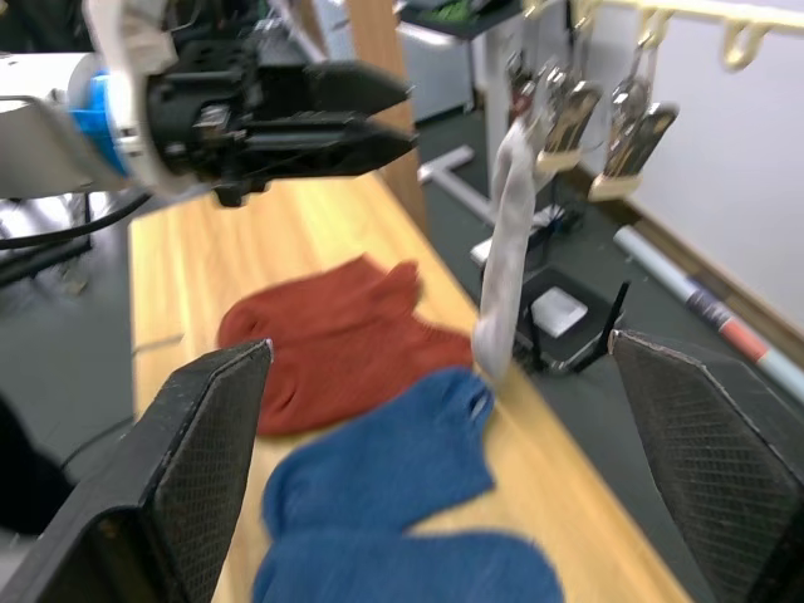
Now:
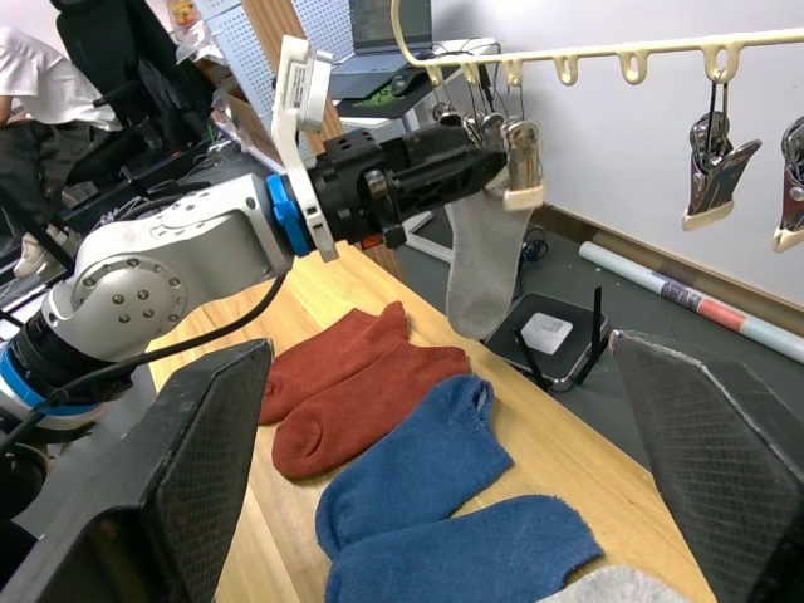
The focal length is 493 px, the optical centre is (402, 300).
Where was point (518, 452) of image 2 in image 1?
[504, 475]
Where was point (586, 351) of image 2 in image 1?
[593, 341]
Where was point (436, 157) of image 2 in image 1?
moved
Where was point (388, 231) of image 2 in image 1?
moved
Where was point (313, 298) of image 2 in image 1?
[322, 229]
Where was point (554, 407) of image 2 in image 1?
[555, 430]
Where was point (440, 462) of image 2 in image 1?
[415, 463]
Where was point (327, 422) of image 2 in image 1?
[303, 380]
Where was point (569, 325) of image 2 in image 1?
[583, 310]
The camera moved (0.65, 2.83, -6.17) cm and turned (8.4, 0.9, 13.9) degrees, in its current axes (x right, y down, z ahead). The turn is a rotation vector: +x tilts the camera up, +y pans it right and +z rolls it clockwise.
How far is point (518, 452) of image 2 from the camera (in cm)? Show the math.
Same point in image 1: (504, 475)
Lens distortion: small
Corrected for the turn = (504, 475) rotated by (-8.4, -0.9, -13.9) degrees = (552, 528)
Parallax in y = 528 − 452 = 76 px
Pixels from centre = 528 − 300 = 228 px
Depth = (focal length × move down − pixels from centre × move ahead) / parallax = (493 × 2.83 − 228 × (-6.17)) / 76 = (1395.19 − (-1406.76)) / 76 = 2801.95 / 76 = 36.9 cm
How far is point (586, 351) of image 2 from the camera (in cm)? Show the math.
Same point in image 1: (593, 341)
Lens distortion: small
Corrected for the turn = (593, 341) rotated by (-8.4, -0.9, -13.9) degrees = (600, 367)
Parallax in y = 367 − 351 = 16 px
Pixels from centre = 367 − 300 = 67 px
Depth = (focal length × move down − pixels from centre × move ahead) / parallax = (493 × 2.83 − 67 × (-6.17)) / 16 = (1395.19 − (-413.39)) / 16 = 1808.58 / 16 = 113.0 cm
